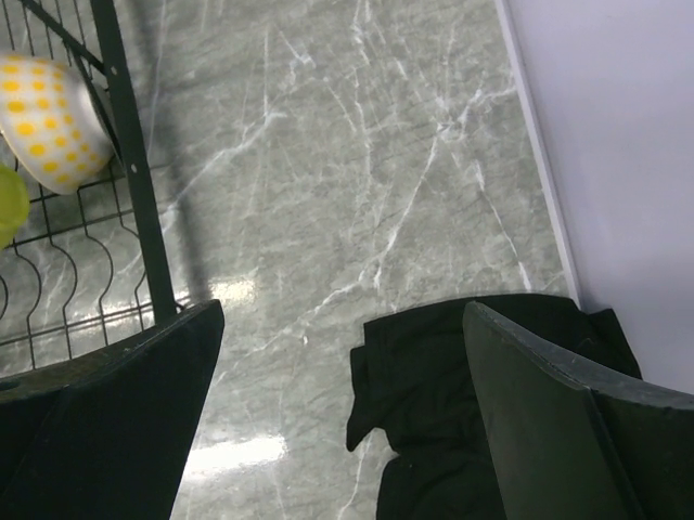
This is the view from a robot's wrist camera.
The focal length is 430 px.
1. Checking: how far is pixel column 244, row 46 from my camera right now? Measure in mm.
442 mm.
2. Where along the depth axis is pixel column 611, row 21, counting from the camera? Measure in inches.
16.3 in.
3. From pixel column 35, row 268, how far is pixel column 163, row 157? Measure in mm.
169 mm.
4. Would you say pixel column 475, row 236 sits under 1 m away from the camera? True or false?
True.
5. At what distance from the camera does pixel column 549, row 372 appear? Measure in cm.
8.5 cm.
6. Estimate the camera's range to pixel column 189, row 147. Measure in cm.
43.3 cm.
